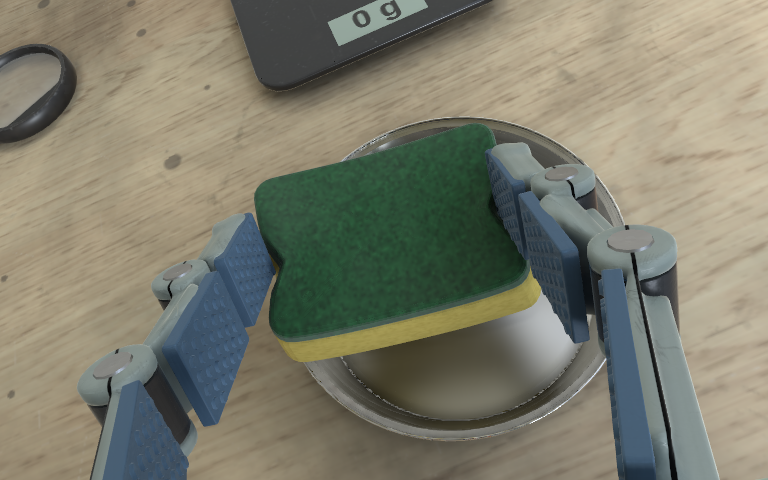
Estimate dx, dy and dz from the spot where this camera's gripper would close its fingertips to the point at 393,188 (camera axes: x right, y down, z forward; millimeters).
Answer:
(6, -18, 27)

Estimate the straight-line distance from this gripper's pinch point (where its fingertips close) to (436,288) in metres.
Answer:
0.026

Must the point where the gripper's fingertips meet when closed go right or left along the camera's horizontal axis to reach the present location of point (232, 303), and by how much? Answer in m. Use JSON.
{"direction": "left", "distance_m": 0.040}

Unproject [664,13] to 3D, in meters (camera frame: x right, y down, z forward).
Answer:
(0.164, -0.132, 0.323)

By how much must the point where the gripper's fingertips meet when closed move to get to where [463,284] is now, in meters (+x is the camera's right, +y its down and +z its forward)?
(0.028, 0.015, 0.004)

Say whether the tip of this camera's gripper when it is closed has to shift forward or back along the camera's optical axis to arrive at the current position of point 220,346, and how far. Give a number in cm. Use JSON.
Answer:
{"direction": "back", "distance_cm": 3.1}

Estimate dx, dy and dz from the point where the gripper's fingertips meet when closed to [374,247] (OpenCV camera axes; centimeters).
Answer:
(-0.1, 0.3, 1.8)

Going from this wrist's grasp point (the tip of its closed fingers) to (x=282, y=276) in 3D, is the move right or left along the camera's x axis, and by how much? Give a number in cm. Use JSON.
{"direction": "left", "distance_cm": 3.1}

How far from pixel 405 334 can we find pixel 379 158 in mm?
65

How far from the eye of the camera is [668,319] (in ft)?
0.314

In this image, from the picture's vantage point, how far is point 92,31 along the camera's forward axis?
1.409 ft

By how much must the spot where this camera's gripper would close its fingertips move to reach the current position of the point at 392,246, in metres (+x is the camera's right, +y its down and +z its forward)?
(0.005, 0.003, 0.017)

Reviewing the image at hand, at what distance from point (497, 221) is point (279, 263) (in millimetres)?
75

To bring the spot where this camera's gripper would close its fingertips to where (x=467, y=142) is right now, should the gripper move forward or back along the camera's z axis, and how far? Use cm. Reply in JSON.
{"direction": "forward", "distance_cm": 2.7}

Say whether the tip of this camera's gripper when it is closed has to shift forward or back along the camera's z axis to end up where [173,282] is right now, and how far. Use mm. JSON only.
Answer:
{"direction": "back", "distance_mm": 22}

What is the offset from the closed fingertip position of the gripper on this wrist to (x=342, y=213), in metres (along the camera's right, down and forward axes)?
(-0.012, -0.009, 0.027)

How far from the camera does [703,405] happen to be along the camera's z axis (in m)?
0.230

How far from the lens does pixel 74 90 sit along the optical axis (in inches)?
15.76

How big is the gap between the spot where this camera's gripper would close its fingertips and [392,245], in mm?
18

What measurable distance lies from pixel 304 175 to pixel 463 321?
0.079 meters
